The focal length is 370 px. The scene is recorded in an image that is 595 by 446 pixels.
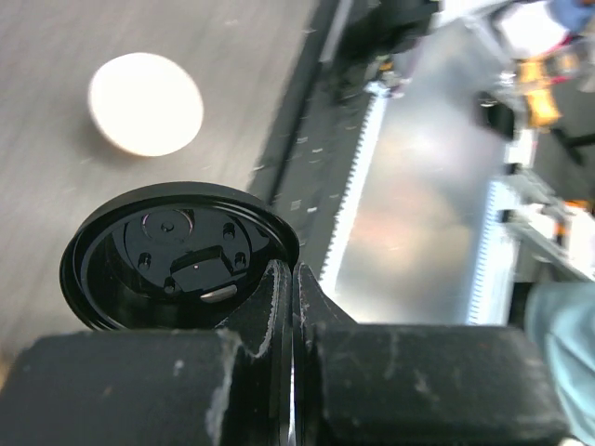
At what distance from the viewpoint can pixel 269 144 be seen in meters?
0.491

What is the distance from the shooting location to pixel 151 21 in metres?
0.410

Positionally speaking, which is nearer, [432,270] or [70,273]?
[70,273]

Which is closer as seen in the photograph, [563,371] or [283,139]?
[283,139]

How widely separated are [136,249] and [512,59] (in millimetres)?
988

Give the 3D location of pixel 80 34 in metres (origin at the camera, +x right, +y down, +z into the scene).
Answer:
(-0.224, -0.196, 0.371)

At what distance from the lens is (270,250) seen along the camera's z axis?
0.503 ft

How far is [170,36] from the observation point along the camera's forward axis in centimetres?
42.2

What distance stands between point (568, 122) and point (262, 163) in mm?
2579

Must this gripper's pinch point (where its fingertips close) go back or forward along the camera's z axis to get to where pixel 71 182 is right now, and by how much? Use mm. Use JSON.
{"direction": "forward", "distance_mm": 210}

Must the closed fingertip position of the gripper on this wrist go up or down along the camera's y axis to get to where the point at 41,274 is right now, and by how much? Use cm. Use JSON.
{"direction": "down", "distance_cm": 2.9}

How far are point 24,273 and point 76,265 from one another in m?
0.267

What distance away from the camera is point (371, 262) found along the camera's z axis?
56.8 centimetres

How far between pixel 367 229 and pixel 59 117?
0.419 meters

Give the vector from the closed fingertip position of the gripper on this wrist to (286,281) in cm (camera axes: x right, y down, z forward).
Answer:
(0.0, 0.0, -2.9)

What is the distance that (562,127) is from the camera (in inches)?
88.11

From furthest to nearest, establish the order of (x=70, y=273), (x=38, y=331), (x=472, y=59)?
1. (x=472, y=59)
2. (x=38, y=331)
3. (x=70, y=273)

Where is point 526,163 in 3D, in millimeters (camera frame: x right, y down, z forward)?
(541, -145, 857)

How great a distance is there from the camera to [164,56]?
41.6 centimetres

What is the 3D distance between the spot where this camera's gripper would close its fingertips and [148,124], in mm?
237

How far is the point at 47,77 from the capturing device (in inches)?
13.92

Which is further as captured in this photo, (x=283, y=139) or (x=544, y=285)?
(x=544, y=285)

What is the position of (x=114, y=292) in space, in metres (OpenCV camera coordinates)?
(-0.076, 0.028, 0.150)

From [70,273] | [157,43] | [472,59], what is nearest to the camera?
[70,273]

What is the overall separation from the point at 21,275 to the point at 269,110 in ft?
1.092

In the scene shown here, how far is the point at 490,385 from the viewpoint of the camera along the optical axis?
31 mm

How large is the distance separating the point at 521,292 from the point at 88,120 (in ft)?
2.863
